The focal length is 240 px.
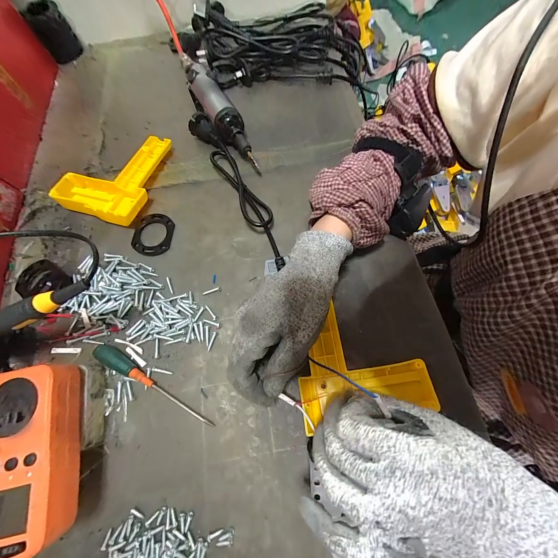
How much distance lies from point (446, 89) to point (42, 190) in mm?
517

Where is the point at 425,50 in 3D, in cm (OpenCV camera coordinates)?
(84.7, -132.1, 140.5)

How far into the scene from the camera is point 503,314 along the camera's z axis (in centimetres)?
22.0

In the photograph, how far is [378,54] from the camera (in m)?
1.382

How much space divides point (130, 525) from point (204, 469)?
0.240 feet

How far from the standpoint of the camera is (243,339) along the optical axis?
19.2 centimetres

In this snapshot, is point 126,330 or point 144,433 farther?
point 126,330

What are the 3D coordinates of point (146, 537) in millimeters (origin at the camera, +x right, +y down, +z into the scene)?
(-116, 225, 212)

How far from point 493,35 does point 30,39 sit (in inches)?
26.25

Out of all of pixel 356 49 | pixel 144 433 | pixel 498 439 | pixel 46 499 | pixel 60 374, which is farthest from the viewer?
pixel 356 49

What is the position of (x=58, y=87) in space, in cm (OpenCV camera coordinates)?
(-39.2, -34.2, 43.4)

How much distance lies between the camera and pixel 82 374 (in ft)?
0.768

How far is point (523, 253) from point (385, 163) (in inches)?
5.60

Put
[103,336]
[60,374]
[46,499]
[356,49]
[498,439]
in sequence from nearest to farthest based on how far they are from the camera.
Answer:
[46,499] < [60,374] < [103,336] < [498,439] < [356,49]

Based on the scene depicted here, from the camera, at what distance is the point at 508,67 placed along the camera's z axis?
0.190 m

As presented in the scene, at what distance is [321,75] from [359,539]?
1.781ft

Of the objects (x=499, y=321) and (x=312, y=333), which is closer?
(x=312, y=333)

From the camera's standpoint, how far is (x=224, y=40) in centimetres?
41.2

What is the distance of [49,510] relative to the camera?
17.5 centimetres

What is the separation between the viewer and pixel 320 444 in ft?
0.589

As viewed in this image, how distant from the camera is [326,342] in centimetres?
25.1

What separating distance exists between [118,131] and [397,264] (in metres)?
0.460

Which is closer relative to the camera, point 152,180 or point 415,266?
point 415,266
